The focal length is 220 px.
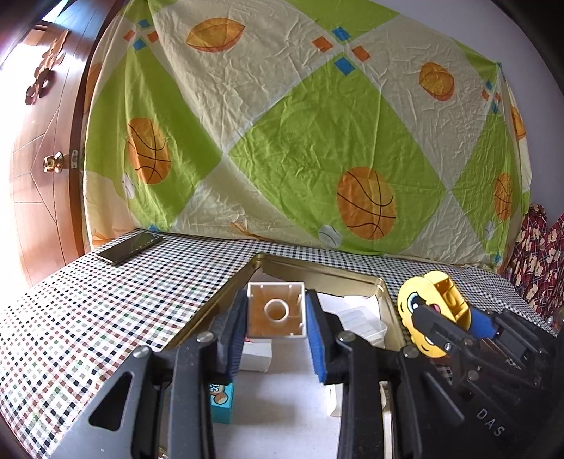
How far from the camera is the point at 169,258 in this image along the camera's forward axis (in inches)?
14.82

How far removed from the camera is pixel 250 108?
14.76 inches

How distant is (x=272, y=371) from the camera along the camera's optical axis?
17.6cm

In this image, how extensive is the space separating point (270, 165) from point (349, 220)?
20.7cm

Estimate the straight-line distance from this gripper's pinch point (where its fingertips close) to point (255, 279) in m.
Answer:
0.187

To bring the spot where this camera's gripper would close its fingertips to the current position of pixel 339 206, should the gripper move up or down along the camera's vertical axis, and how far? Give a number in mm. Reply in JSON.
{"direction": "up", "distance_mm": 109}

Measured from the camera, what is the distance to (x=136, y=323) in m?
0.207

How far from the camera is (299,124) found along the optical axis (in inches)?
15.13

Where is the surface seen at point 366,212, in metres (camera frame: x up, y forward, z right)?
(0.064, 0.440, 0.197)

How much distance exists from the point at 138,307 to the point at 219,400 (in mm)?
191

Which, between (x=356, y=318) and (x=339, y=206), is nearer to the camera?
(x=356, y=318)

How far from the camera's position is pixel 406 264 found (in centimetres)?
47.6

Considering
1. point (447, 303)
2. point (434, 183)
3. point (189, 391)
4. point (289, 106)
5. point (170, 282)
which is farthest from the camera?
point (434, 183)

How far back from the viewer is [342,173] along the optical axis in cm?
41.6

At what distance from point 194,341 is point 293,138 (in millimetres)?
412

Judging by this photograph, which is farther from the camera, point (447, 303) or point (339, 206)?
point (339, 206)

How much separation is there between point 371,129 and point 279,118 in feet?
0.640

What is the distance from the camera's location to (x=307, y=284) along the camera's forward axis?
1.057ft

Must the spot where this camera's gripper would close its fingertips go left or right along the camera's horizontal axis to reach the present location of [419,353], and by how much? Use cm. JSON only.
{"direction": "right", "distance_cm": 5.5}

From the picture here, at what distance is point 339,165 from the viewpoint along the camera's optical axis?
0.410 meters

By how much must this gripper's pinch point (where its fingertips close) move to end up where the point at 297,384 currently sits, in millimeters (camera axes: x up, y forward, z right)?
(-95, 34, 20)

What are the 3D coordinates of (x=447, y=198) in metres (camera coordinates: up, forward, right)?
(0.111, 0.416, 0.441)

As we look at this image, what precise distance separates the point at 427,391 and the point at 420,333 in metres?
0.080

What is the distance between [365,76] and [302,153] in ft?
0.790

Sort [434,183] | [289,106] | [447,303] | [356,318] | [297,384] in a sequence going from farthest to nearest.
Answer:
[434,183] > [289,106] > [356,318] > [297,384] > [447,303]

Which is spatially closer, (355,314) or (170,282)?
(355,314)

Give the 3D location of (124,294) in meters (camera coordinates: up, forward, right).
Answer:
(-0.077, 0.250, -0.220)
